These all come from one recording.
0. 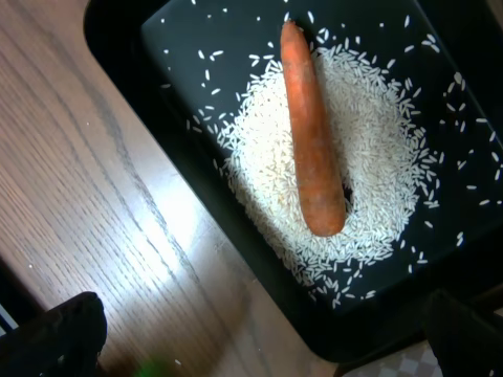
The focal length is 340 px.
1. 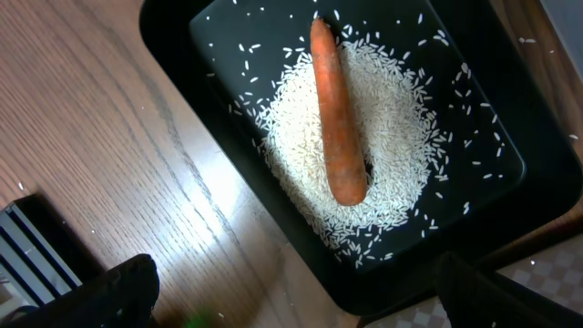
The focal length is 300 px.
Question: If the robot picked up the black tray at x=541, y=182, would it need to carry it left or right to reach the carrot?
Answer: left

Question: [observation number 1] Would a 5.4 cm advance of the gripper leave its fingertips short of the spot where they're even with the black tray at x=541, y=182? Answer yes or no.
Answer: Yes.

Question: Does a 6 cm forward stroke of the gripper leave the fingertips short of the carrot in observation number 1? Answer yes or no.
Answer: Yes.

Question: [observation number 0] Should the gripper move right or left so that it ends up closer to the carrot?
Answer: right

